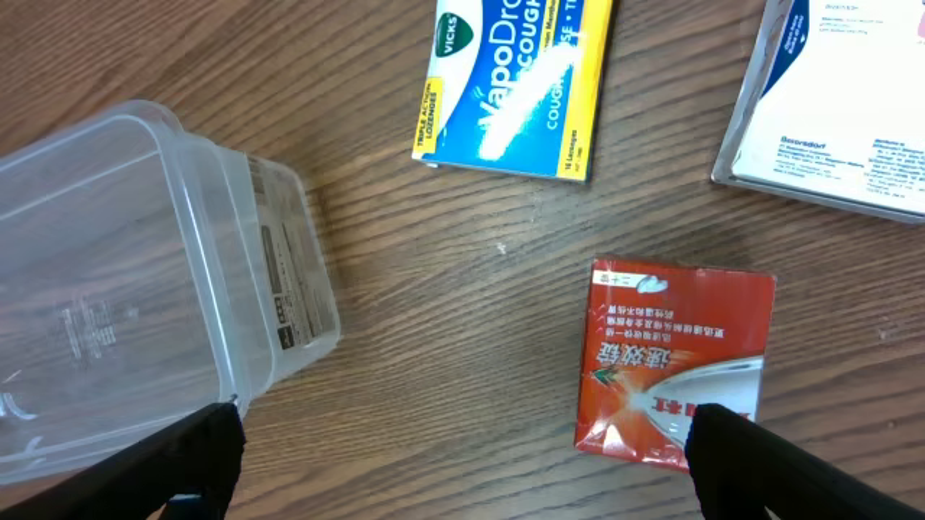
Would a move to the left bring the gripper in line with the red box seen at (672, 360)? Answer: No
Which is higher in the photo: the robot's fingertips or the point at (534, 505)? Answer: The robot's fingertips
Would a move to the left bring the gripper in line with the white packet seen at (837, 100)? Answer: No
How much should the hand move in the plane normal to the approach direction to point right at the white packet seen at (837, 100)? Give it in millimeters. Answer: Right: 136 mm and up: 53 mm
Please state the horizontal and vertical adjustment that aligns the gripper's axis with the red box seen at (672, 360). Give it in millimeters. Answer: Right: 89 mm and down: 49 mm
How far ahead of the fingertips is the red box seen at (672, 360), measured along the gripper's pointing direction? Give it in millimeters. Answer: 89 mm
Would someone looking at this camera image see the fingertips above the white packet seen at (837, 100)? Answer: No
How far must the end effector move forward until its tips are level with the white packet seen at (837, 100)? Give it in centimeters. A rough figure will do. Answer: 11 cm
